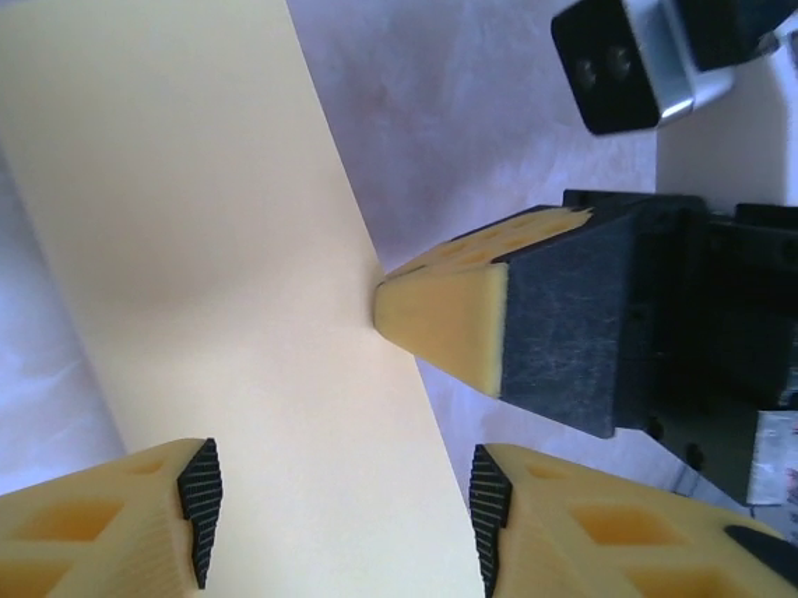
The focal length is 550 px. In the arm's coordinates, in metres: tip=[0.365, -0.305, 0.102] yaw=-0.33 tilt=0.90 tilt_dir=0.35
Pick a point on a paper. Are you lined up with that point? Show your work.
Paper: pixel (183, 207)
Going straight down, the gripper lands at: (167, 411)
Gap right in the image ≈ -0.002 m
Gap up in the image ≈ 0.051 m
Image right, in the arm's axes = (cos(yaw), sin(yaw)) = (cos(-0.33), sin(-0.33)) = (0.946, -0.324)
Image up, in the arm's axes = (-sin(yaw), cos(yaw)) = (0.324, 0.946)
Move = gap right × image right + gap up × image up = -0.002 × (0.946, -0.324) + 0.051 × (0.324, 0.946) = (0.015, 0.049) m
New position = tip + move = (0.365, -0.305) + (0.015, 0.049) = (0.380, -0.256) m
Distance to move = √(0.015² + 0.049²) = 0.051 m
Lined up (within 0.02 m)? 0.051 ≥ 0.02, so no
